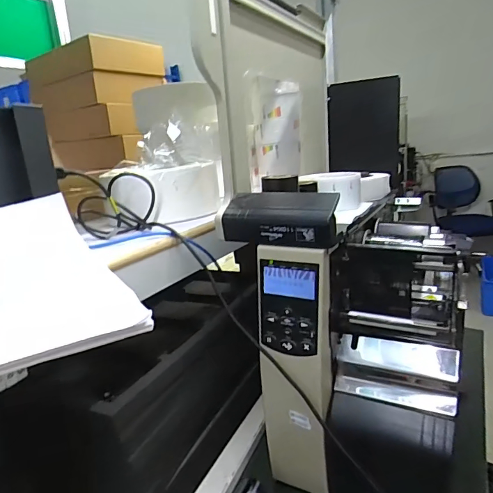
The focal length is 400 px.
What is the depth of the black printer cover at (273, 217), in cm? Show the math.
Edge pixels: (222, 214), (335, 221)
Real span ≈ 15.1 cm
Span in the image = √((335 - 222)² + (221 - 214)²) = 113 px
Depth = focal length · real span / span in the image = 400 · 15.1 / 113 = 53.5 cm
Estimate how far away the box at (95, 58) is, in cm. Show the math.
Edge pixels: (26, 63), (163, 52)
Real span ≈ 41.8 cm
Span in the image = √((163 - 26)² + (63 - 52)²) = 137 px
Depth = focal length · real span / span in the image = 400 · 41.8 / 137 = 122.0 cm
